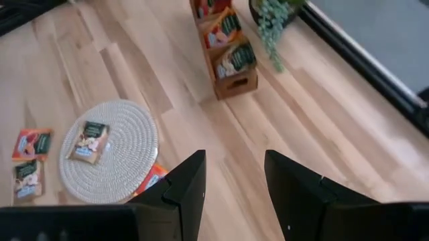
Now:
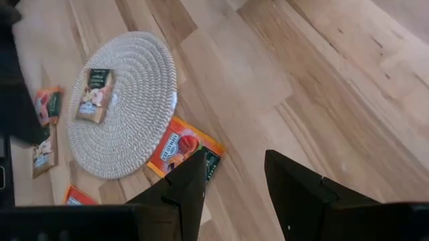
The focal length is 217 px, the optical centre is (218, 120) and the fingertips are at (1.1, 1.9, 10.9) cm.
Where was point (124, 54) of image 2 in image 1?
[116, 115]
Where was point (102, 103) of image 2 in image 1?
[97, 149]
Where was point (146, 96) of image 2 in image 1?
[135, 148]
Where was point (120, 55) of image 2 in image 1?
[113, 115]
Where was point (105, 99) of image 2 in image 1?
[100, 146]
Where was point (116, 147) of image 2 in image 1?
[109, 182]
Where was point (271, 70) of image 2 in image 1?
[215, 141]
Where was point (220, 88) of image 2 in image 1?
[187, 150]
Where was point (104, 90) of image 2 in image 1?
[100, 140]
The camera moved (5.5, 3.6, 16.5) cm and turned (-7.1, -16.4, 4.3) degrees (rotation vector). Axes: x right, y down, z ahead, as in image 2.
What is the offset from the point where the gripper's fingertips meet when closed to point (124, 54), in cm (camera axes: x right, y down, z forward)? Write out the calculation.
Match in image 1: (116, 115)
Lens distortion: small
Without the rotation = (116, 115) rotated by (7.1, 16.4, -4.3) degrees = (183, 94)
Parallax in x = 183 - 124 = 59 px
Pixels from centre = 183 - 218 = -35 px
Depth = (focal length * move right - pixels from centre * move ahead) / parallax = (217 * 5.5 - (-35) * 16.5) / 59 = (1193.5 - (-577.5)) / 59 = 1771 / 59 = 30.0 cm
Right of the camera ≈ -13.2 cm
Down from the camera ≈ -9.2 cm
Offset = (right, down, depth) - fingertips = (-13.2, -9.2, 30.0) - (1.1, 1.9, 10.9) = (-14.3, -11.1, 19.1) cm
Between the fingers? no
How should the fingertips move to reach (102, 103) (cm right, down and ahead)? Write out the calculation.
Match in image 1: (97, 149)
Lens distortion: small
Without the rotation = (97, 149) rotated by (7.1, 16.4, -4.3) degrees = (171, 126)
Parallax in x = 171 - 102 = 69 px
Pixels from centre = 171 - 218 = -47 px
Depth = (focal length * move right - pixels from centre * move ahead) / parallax = (217 * 5.5 - (-47) * 16.5) / 69 = (1193.5 - (-775.5)) / 69 = 1969 / 69 = 28.5 cm
Right of the camera ≈ -15.4 cm
Down from the camera ≈ -2.2 cm
Offset = (right, down, depth) - fingertips = (-15.4, -2.2, 28.5) - (1.1, 1.9, 10.9) = (-16.5, -4.1, 17.6) cm
Between the fingers? no
